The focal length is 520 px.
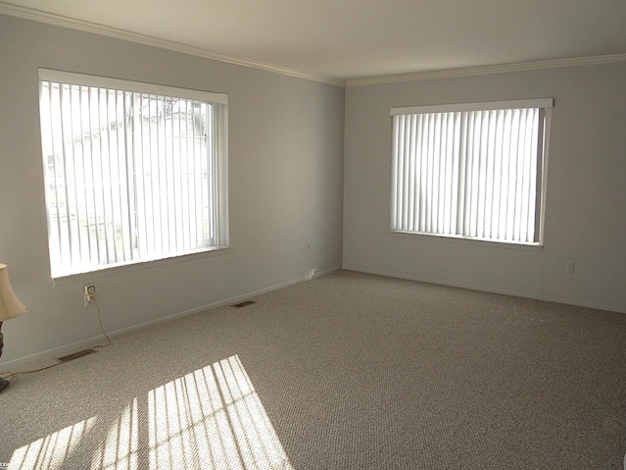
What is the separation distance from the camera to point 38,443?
2.71 meters

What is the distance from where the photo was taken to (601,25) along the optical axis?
3821 mm

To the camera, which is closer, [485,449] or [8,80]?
[485,449]

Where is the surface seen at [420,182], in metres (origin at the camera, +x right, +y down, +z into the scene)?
(1.30, -0.63, 6.30)

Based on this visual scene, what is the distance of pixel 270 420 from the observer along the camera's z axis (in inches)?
117

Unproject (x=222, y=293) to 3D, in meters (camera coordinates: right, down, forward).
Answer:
(-0.92, 0.60, 5.31)

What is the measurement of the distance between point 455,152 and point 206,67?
115 inches

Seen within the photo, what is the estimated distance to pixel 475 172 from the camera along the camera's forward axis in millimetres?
5869

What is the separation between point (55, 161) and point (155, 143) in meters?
0.93

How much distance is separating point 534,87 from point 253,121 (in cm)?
291

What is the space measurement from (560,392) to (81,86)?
402cm

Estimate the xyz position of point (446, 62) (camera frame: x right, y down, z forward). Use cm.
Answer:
(136, -176, 531)

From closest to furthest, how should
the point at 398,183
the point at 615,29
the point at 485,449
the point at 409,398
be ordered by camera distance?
the point at 485,449, the point at 409,398, the point at 615,29, the point at 398,183

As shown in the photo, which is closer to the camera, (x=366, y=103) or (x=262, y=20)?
(x=262, y=20)

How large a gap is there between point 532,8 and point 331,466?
3059 mm

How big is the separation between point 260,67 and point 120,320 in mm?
2866

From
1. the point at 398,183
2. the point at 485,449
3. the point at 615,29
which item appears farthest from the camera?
the point at 398,183

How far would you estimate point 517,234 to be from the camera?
567 cm

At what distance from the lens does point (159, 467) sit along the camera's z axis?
2498 millimetres

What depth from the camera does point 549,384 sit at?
3466 millimetres

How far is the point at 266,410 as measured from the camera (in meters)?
3.08

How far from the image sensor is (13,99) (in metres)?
3.55

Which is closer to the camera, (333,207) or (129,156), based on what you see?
(129,156)
